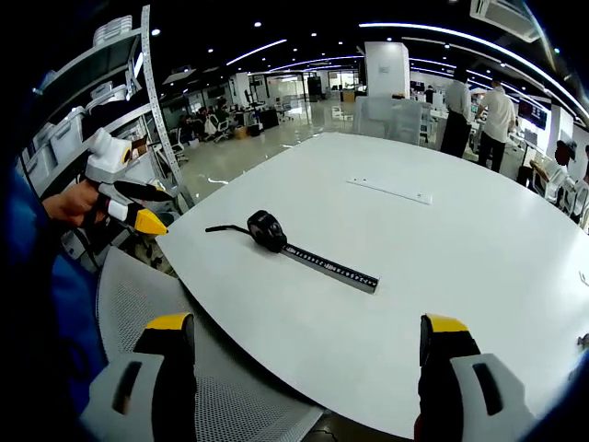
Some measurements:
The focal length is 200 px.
(1) Estimate the camera's range to the point at (440, 200). No need to be exact. Don't use digits.
Solution: Fifty-one centimetres
(2) How far does the point at (438, 140) lie from the point of view of this shot? No need to be exact. Don't use digits.
Solution: Two hundred twenty-three centimetres
(3) Does the point at (209, 113) fall at a range of less than 280 centimetres from the camera? True or false?
Solution: False
